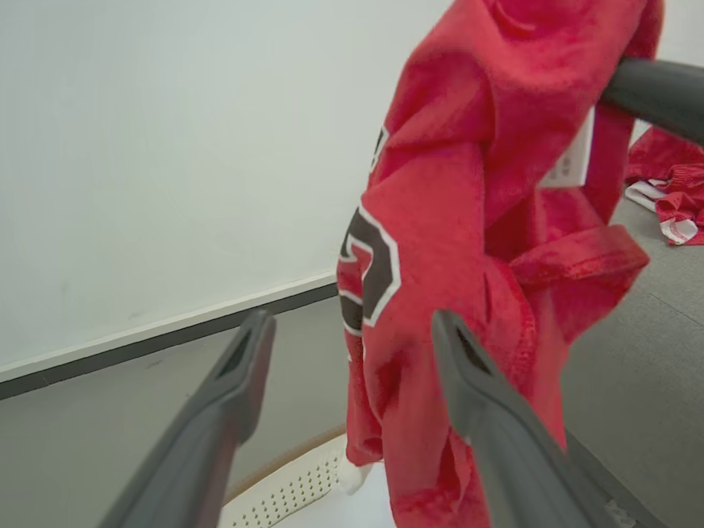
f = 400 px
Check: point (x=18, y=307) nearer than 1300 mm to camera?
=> yes
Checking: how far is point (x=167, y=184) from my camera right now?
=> 629 mm
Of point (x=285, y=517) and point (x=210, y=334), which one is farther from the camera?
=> point (x=210, y=334)
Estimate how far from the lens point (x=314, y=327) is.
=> 834 mm
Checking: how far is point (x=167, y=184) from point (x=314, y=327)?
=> 398 mm
